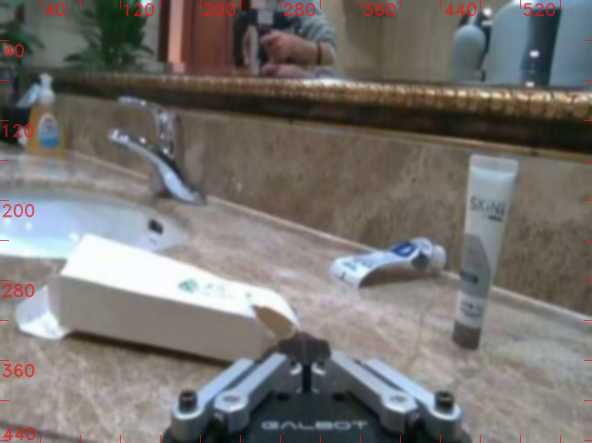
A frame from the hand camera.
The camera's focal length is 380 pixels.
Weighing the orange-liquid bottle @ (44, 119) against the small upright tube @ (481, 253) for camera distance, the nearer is the small upright tube.
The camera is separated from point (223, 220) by 60.2 cm.
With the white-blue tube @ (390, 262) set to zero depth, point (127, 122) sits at 48.8 cm.
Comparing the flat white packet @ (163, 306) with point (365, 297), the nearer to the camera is the flat white packet @ (163, 306).
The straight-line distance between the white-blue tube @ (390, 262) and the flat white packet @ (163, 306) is 27.5 cm.
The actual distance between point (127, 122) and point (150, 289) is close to 78.8 cm.
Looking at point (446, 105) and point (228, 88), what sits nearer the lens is point (446, 105).
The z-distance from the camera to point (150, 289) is 23.4 cm.
